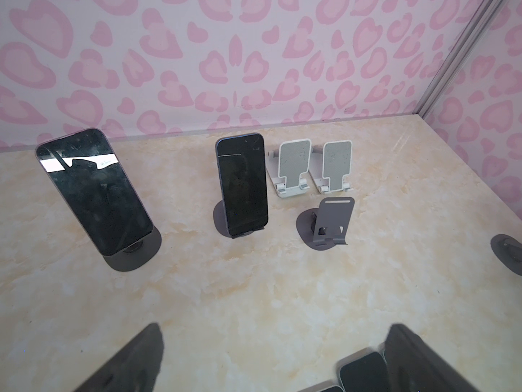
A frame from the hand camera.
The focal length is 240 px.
### Compute the depth difference, point x=103, y=128 minus point x=90, y=368.
240 mm

### Need depth of the glossy black slab phone at x=94, y=189 from the camera.
317 mm

### How far away does point x=245, y=157 sit from the point where this was shot?
350 mm

### How far is point x=90, y=368 away from point x=309, y=277?
309 mm

### What depth would a depth sensor at the camera report for point x=309, y=277?
394 mm

